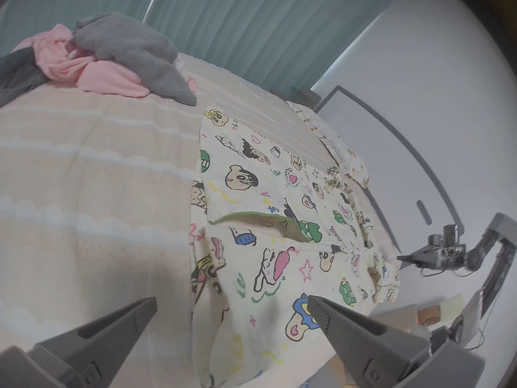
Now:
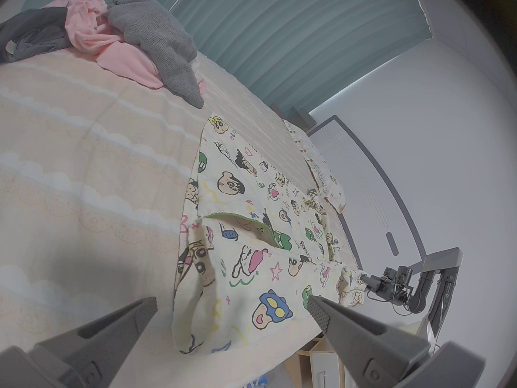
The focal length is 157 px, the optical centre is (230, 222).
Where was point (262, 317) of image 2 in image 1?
[297, 328]
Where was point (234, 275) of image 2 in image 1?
[257, 289]
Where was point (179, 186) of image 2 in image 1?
[182, 192]
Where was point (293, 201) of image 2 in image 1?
[314, 183]
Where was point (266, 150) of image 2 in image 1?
[274, 134]
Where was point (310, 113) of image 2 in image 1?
[312, 89]
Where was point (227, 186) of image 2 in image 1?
[237, 181]
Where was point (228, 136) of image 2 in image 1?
[230, 127]
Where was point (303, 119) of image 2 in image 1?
[306, 96]
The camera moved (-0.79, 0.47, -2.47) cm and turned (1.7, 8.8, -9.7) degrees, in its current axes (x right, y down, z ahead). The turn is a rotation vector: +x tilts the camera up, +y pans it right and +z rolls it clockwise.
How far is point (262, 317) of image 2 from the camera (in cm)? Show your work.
In image 1: (297, 328)
Lens distortion: too large to triangulate
Estimated depth ≈ 14.1 cm
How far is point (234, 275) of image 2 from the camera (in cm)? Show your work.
In image 1: (257, 289)
Lens distortion: small
With the camera's turn undone = (257, 289) rotated by (-1.7, -8.8, 9.7) degrees = (221, 296)
Disparity in y = 296 - 275 = 21 px
Pixels from centre = 296 - 222 = 74 px
Depth = (focal length * move down - pixels from centre * move ahead) / disparity = (157 * 0.47 - 74 * (-2.47)) / 21 = (73.79 - (-182.78)) / 21 = 256.57 / 21 = 12.2 cm
